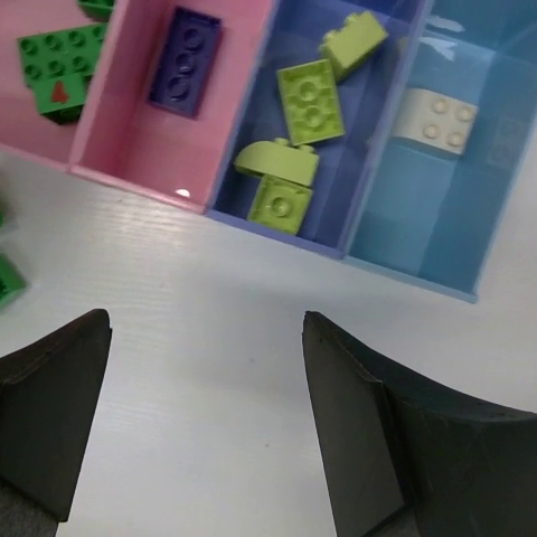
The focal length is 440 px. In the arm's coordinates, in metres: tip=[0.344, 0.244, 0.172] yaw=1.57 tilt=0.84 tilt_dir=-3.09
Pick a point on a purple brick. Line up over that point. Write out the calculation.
Purple brick: at (195, 33)
Spot straight below the gripper: (227, 285)
Offset right in the picture ≈ -0.020 m
Offset up in the picture ≈ 0.162 m
Picture right, in the arm's axes = (cos(yaw), sin(yaw)) = (cos(1.57), sin(1.57)) = (0.001, 1.000)
Picture up, in the arm's axes = (-sin(yaw), cos(yaw)) = (-1.000, 0.001)
Move = offset right × picture right + offset up × picture up = -0.020 × (0.001, 1.000) + 0.162 × (-1.000, 0.001) = (-0.162, -0.020) m
Goal = tip + move = (0.344, 0.244) + (-0.162, -0.020) = (0.182, 0.224) m
Length of the move = √((-0.162)² + (-0.020)²) = 0.163 m
Lined up before moving (within 0.02 m)? 0.163 ≥ 0.02, so no
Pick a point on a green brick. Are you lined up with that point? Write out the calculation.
Green brick: at (309, 94)
Spot straight below the gripper: (227, 285)
Offset right in the picture ≈ 0.052 m
Offset up in the picture ≈ 0.121 m
Picture right, in the arm's axes = (cos(yaw), sin(yaw)) = (cos(1.57), sin(1.57)) = (0.001, 1.000)
Picture up, in the arm's axes = (-sin(yaw), cos(yaw)) = (-1.000, 0.001)
Move = offset right × picture right + offset up × picture up = 0.052 × (0.001, 1.000) + 0.121 × (-1.000, 0.001) = (-0.121, 0.052) m
Goal = tip + move = (0.344, 0.244) + (-0.121, 0.052) = (0.223, 0.296) m
Length of the move = √((-0.121)² + 0.052²) = 0.132 m
Lined up (within 0.02 m)? 0.132 ≥ 0.02, so no
